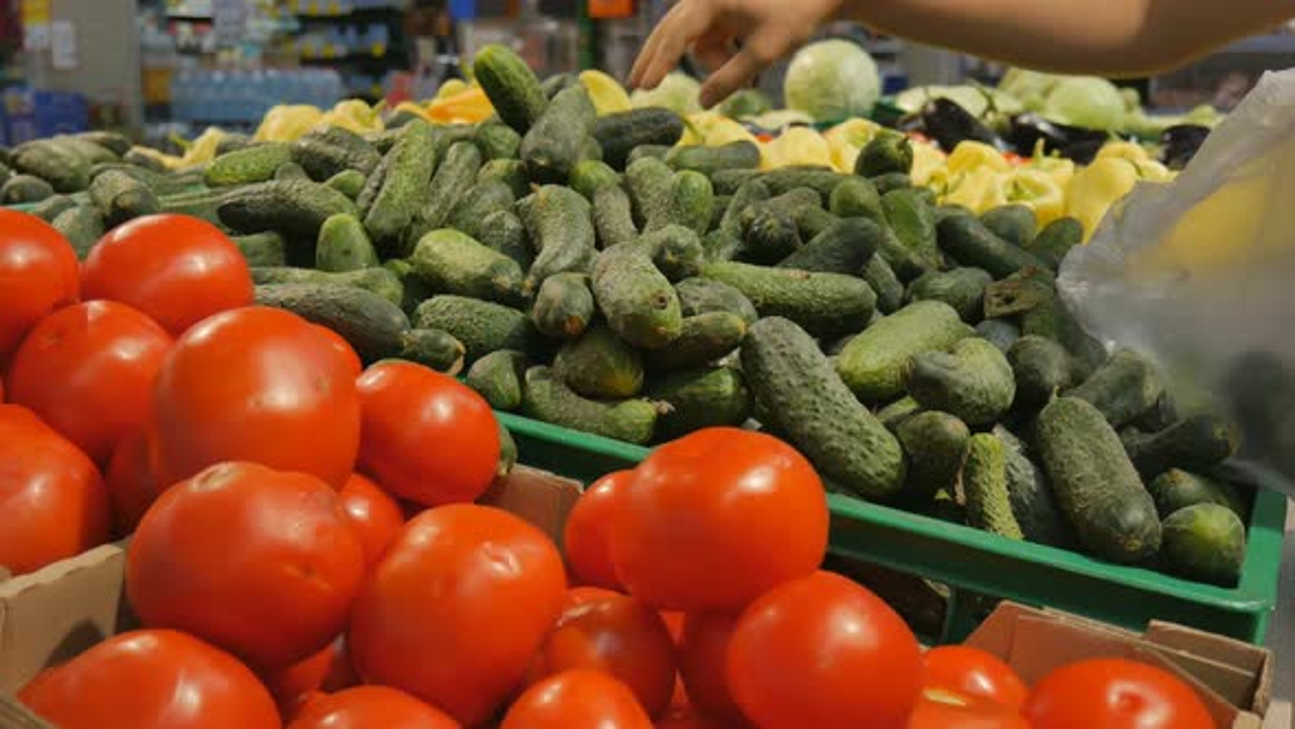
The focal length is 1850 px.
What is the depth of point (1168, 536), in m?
1.157
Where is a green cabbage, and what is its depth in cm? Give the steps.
Position in the image: (832, 82)
Endpoints: (784, 82), (881, 80)
Apparent span = √((881 − 784)² + (82 − 80)²) = 97 px
Actual span ≈ 15.3 cm
Depth = focal length × actual span ÷ apparent span = 1850 × 15.3 ÷ 97 = 291.8 cm
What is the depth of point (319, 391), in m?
0.990
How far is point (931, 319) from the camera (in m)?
1.334
